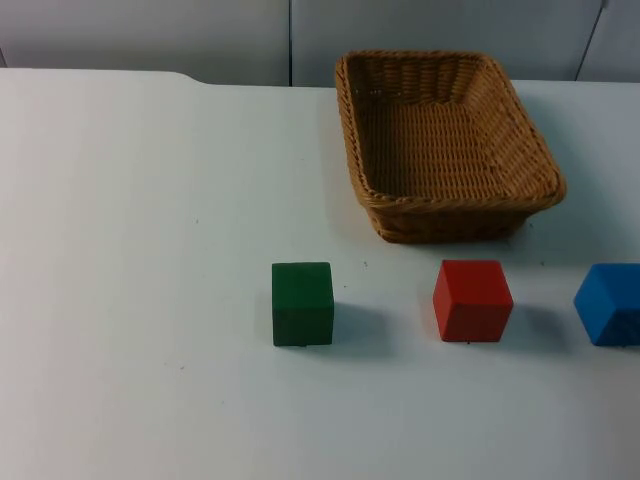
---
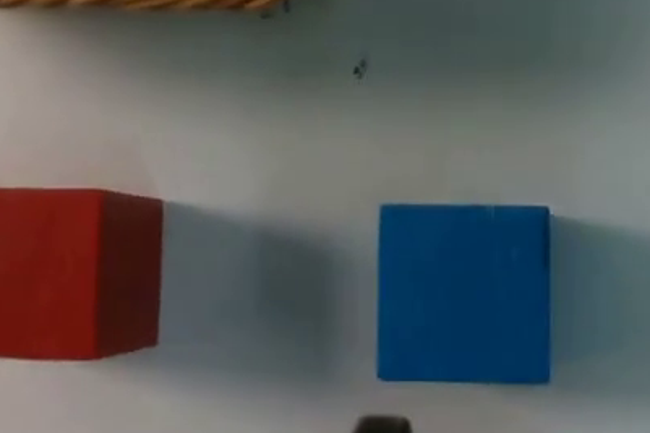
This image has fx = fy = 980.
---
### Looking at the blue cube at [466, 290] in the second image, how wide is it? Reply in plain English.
4.9 centimeters, roughly.

